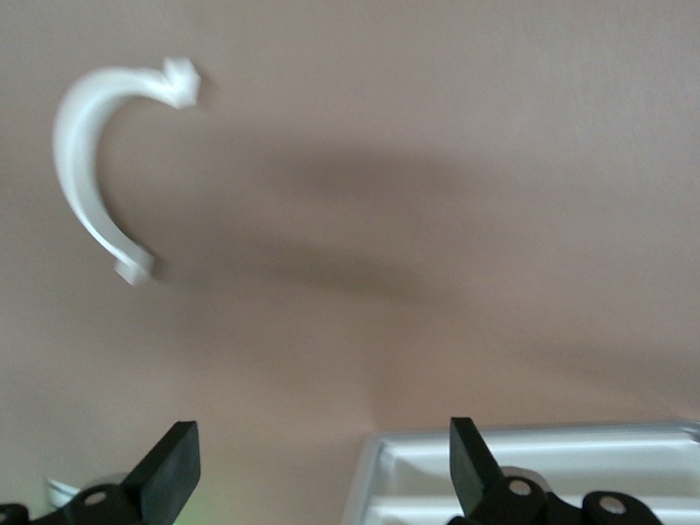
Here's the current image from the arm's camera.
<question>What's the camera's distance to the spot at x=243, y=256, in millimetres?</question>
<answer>382 millimetres</answer>
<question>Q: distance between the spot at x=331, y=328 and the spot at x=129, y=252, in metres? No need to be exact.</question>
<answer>0.20 metres</answer>
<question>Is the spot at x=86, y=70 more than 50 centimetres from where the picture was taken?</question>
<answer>No</answer>
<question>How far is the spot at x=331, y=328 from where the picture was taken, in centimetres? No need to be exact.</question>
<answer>39 centimetres</answer>
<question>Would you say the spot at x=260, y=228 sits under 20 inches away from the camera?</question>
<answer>Yes</answer>
